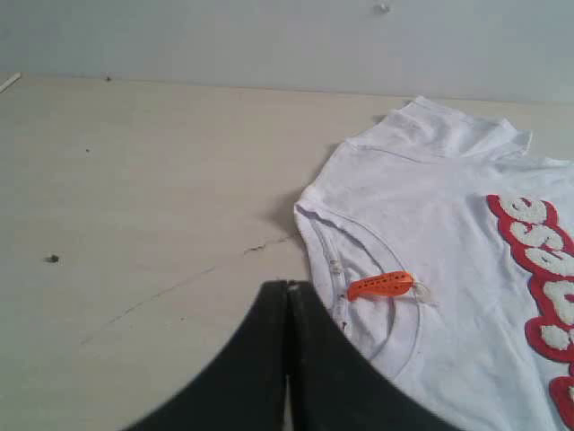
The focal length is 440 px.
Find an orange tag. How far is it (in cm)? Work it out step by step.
Location: (395, 283)
Edge pixels: (347, 291), (414, 280)
Size in the image = sqrt((414 - 347)^2 + (291 - 280)^2) = 68 px
Real size: about 5.0 cm
Distance from the camera = focal length * real size / size in the image = 440 * 5.0 / 68 = 32.4 cm
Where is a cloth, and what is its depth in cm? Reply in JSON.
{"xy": [435, 195], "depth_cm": 46.7}
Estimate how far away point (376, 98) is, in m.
0.669
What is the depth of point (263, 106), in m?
0.620
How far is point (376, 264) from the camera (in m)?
0.377
